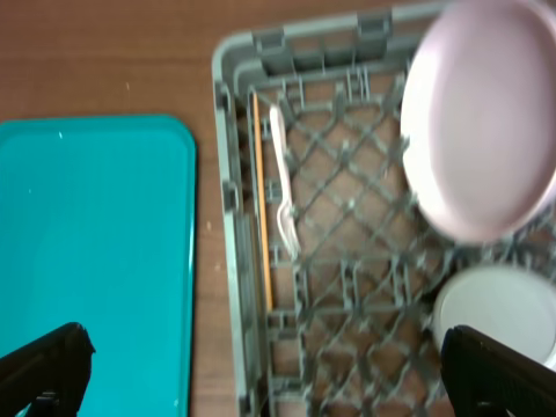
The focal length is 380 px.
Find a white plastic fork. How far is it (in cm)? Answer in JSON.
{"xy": [285, 221], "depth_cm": 41.7}
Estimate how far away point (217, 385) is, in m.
0.429
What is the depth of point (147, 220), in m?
0.455
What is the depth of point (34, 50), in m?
0.507
